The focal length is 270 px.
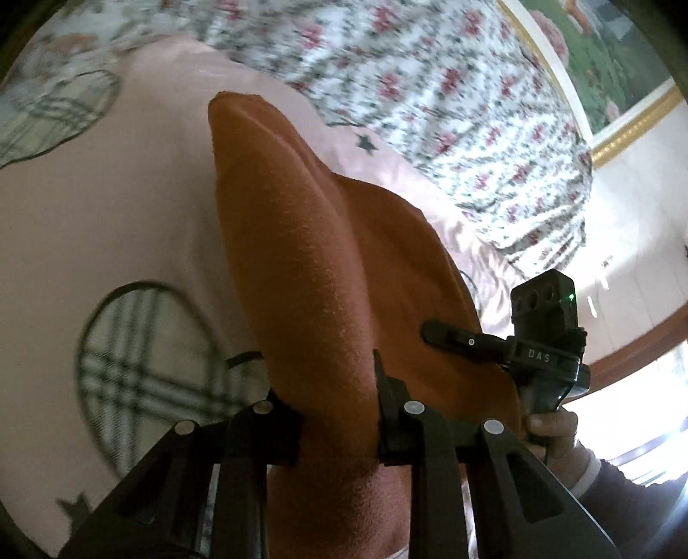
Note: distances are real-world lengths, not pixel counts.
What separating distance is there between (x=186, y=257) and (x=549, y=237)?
88.5 cm

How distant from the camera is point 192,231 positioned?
0.198 m

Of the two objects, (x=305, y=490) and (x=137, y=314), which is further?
(x=137, y=314)

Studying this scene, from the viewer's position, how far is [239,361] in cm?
19.1

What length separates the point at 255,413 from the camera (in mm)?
75

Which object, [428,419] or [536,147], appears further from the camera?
[536,147]

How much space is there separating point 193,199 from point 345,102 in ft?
0.912

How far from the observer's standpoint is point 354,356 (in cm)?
7.8

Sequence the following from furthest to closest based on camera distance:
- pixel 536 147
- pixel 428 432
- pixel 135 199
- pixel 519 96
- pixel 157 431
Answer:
1. pixel 536 147
2. pixel 519 96
3. pixel 135 199
4. pixel 157 431
5. pixel 428 432

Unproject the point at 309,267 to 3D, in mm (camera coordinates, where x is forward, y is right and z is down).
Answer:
(77, -8, -6)

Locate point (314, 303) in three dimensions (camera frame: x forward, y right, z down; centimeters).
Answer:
(7.6, -0.7, 0.4)

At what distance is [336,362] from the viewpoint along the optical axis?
0.075 meters

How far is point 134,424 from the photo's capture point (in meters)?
0.123

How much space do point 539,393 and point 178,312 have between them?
282mm

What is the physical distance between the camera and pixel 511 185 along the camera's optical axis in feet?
1.517

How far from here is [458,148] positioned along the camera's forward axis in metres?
0.387

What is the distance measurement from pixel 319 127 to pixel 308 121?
0.064ft
